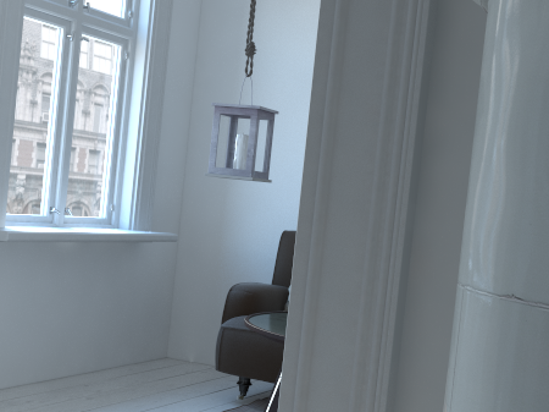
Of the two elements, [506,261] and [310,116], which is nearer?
[506,261]

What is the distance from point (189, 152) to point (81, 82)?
1.05 m

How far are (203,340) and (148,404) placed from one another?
4.30 feet

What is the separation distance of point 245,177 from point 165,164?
156 centimetres

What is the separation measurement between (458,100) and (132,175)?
4.26m

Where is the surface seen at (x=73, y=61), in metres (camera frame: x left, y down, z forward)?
(0.98, -0.70, 5.27)

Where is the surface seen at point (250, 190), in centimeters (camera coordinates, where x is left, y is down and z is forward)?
(14, -9, 614)

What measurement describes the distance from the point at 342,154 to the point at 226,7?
4760 millimetres

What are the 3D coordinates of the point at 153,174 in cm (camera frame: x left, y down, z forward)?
(66, -17, 587)

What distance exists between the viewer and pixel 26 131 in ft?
16.6

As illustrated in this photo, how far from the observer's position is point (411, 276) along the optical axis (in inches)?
63.9

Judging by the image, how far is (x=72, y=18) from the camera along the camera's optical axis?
5.23 metres

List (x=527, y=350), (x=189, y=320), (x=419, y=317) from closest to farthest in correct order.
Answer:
(x=527, y=350) → (x=419, y=317) → (x=189, y=320)

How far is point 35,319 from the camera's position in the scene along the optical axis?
202 inches

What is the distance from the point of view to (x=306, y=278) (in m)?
1.64

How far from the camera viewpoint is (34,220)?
515 centimetres

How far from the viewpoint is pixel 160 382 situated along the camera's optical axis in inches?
218

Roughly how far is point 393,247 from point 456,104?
23 cm

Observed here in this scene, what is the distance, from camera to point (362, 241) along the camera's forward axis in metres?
1.60

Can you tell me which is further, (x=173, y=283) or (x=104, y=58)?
(x=173, y=283)

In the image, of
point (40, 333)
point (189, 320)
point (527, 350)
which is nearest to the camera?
point (527, 350)

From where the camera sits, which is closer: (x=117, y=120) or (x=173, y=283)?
(x=117, y=120)

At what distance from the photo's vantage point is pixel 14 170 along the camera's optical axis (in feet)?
16.4
